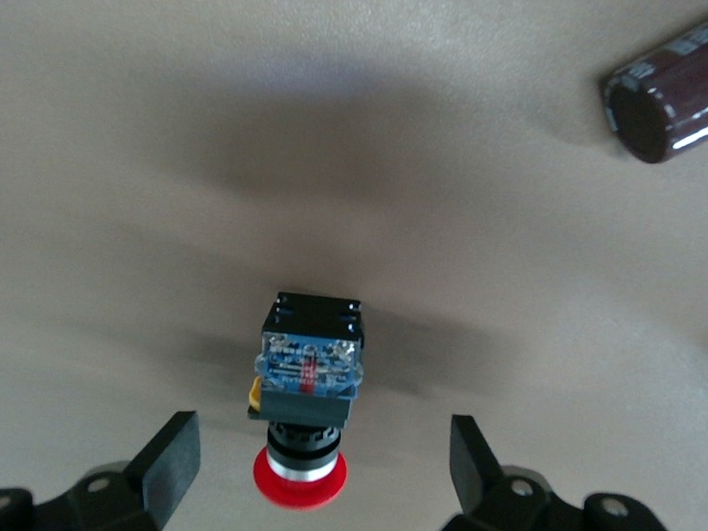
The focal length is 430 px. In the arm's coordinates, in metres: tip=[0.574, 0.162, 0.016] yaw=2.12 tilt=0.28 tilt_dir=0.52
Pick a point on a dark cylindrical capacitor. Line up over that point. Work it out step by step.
Dark cylindrical capacitor: at (655, 99)
Spot straight below the gripper: (328, 423)
Gap right in the image ≈ 0.092 m
Gap up in the image ≈ 0.115 m
Image right, in the arm's axes = (cos(yaw), sin(yaw)) = (cos(2.12), sin(2.12)) = (-0.522, 0.853)
Image up, in the arm's axes = (-sin(yaw), cos(yaw)) = (-0.853, -0.522)
Move = gap right * image right + gap up * image up = 0.092 * (-0.522, 0.853) + 0.115 * (-0.853, -0.522) = (-0.146, 0.018) m
Goal = tip + move = (0.574, 0.162) + (-0.146, 0.018) = (0.428, 0.180) m
Length of the move = sqrt((-0.146)^2 + 0.018^2) = 0.147 m
Lined up before the move (within 0.02 m)? 0.147 >= 0.02, so no
